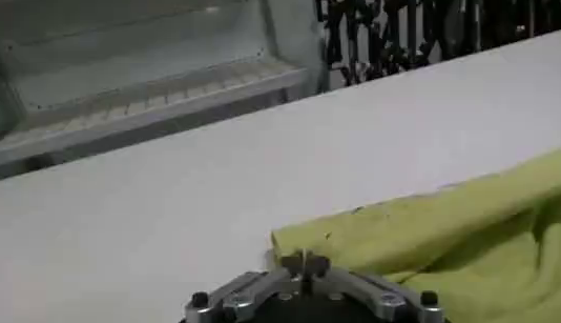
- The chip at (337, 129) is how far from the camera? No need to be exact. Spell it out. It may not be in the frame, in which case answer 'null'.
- null
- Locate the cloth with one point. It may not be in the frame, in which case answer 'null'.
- (470, 242)
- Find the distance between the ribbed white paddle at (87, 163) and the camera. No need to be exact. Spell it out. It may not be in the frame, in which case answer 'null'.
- null
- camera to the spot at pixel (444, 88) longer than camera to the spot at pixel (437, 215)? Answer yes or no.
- yes
